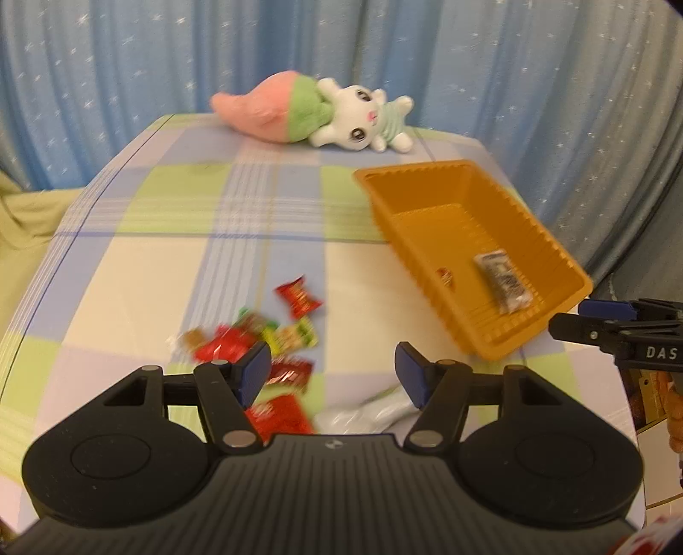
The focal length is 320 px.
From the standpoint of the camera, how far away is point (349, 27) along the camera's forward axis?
53.3 centimetres

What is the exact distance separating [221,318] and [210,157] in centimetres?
33.2

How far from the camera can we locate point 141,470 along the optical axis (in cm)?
4.4

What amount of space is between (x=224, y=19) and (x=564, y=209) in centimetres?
131.7

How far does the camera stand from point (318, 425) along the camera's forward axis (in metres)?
0.243

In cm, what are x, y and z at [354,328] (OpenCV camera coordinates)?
(2.0, 5.8, 31.3)

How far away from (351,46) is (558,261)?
594mm

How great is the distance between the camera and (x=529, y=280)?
0.369 m

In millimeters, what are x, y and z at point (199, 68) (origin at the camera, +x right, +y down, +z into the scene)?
(-325, -492, 613)

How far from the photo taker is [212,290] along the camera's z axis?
326 mm

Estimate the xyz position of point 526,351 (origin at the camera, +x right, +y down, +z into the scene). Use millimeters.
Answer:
(218, 92, 305)

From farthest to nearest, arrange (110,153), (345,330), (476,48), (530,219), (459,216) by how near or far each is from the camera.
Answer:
(110,153), (476,48), (459,216), (530,219), (345,330)

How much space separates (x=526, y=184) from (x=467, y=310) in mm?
761

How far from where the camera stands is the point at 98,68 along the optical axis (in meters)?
0.543

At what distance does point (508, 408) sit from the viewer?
6.6 centimetres

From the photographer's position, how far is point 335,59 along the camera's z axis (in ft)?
1.909

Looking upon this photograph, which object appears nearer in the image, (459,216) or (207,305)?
(207,305)

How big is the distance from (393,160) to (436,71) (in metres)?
0.317

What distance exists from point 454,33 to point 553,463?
2.642 feet

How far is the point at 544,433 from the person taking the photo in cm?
5.3

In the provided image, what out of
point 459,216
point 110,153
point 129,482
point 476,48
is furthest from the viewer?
point 110,153

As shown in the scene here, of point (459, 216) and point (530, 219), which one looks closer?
point (530, 219)
